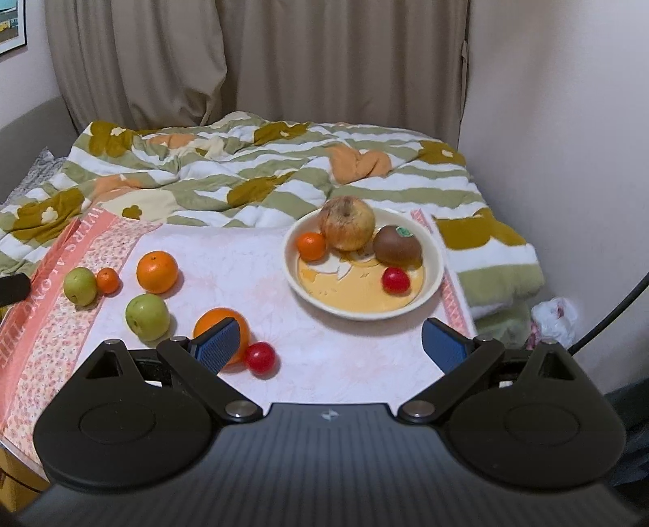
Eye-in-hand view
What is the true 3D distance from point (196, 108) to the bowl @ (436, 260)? 141.2 cm
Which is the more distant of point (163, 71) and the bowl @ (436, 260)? point (163, 71)
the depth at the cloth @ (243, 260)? 40.3 cm
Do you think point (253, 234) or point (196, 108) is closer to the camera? point (253, 234)
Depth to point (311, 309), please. 34.7 cm
